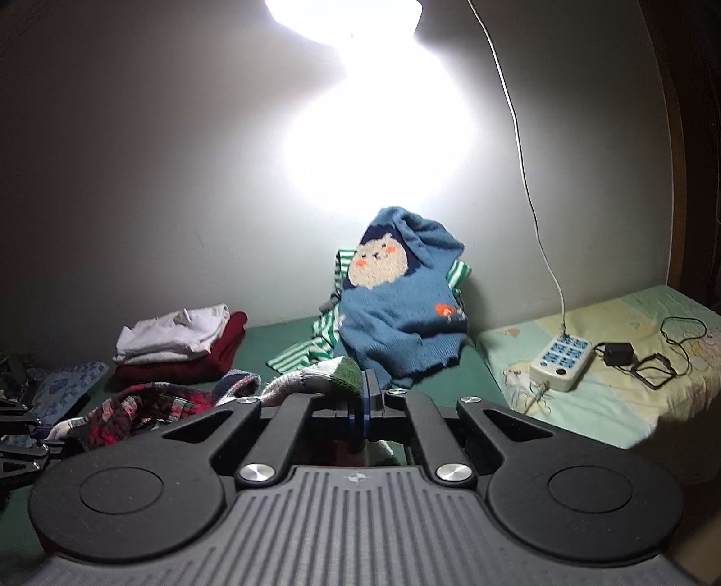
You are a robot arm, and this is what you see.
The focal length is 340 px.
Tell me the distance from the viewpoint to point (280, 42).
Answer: Estimated at 0.565 m.
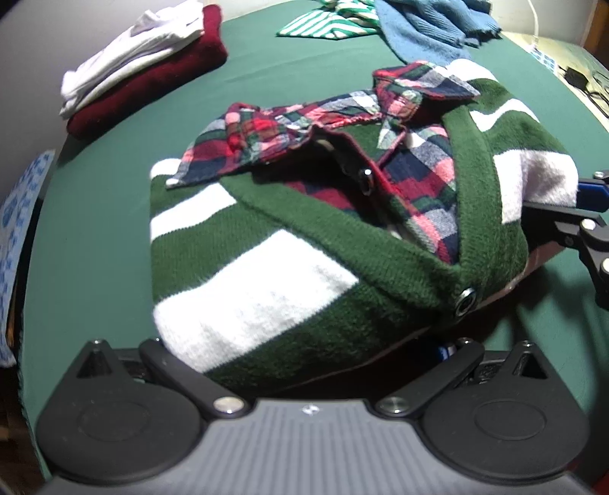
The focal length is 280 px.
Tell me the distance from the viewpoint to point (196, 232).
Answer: Estimated at 0.117 m.
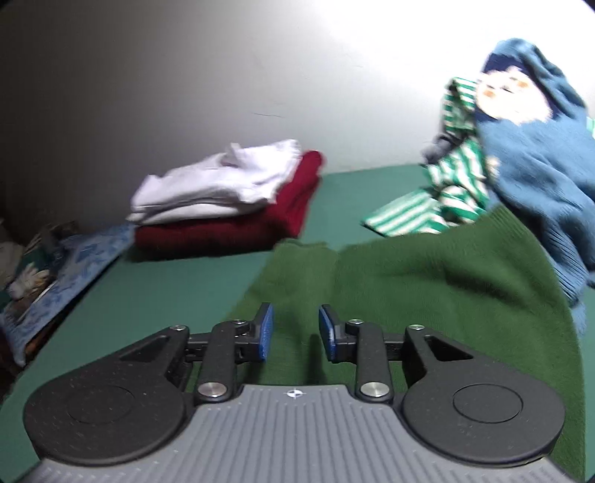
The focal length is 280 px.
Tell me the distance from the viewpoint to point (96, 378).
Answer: Estimated at 0.051 m.
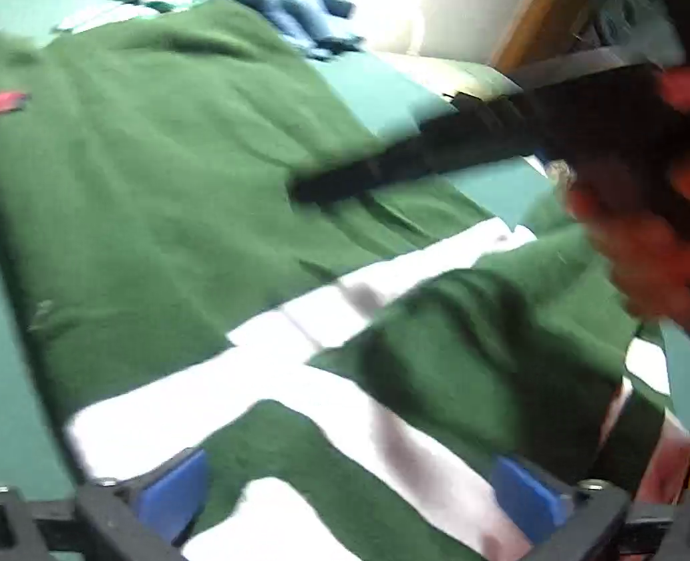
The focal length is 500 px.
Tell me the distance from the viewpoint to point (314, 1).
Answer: Estimated at 0.463 m.
